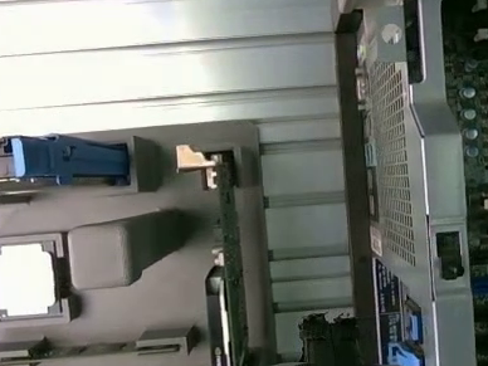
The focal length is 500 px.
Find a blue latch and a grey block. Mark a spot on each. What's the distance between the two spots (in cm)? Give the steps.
Blue latch: pixel (58, 157), depth ≈ 23.1 cm
Grey block: pixel (108, 252), depth ≈ 22.4 cm
Offset across the image ≈ 5.1 cm
Depth offset = 23.1 − 22.4 = 0.7 cm
Total distance = √(offset across the image² + depth offset²) = √(5.1² + 0.7²) = 5.1 cm
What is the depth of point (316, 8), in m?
0.365
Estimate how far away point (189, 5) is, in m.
0.365
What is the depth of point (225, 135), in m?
0.364
